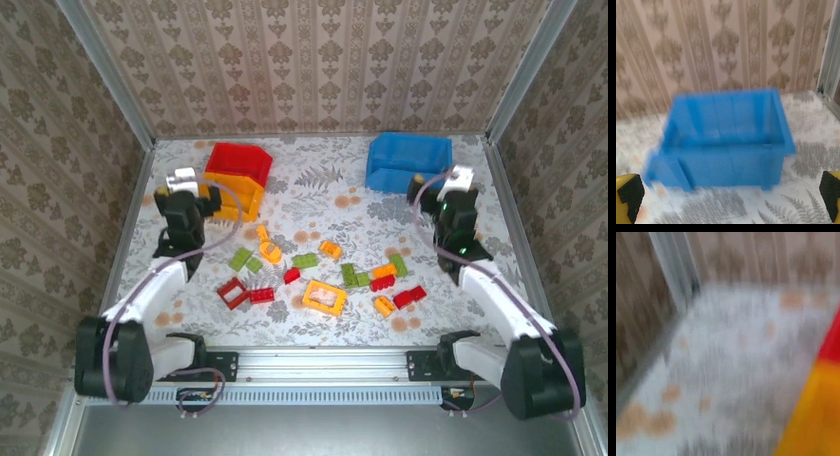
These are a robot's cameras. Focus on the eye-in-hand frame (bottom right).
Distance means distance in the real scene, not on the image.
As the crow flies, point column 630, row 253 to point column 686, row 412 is two hundred forty-five millimetres.
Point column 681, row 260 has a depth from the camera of five hundred fifty-six millimetres.
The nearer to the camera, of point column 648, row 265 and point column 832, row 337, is point column 832, row 337.
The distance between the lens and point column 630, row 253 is four hundred eighty-four millimetres.
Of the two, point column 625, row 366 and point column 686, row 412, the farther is point column 625, row 366.
